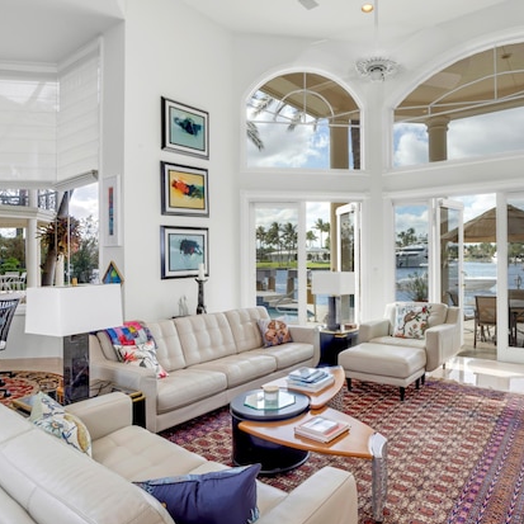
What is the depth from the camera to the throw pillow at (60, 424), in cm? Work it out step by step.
Edges: (29, 401), (91, 446)
True size parallel to the image plane ≈ 33.5 cm
Size in pixels = √((91 - 29)² + (446 - 401)²) = 77 px
Focal length ≈ 420 px
Depth = focal length · true size / size in pixels = 420 · 33.5 / 77 = 182.7 cm
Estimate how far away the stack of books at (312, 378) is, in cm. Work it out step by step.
Edges: (286, 379), (333, 379)
True size parallel to the image plane ≈ 36.1 cm
Size in pixels = 333 - 286 = 47 px
Depth = focal length · true size / size in pixels = 420 · 36.1 / 47 = 322.6 cm
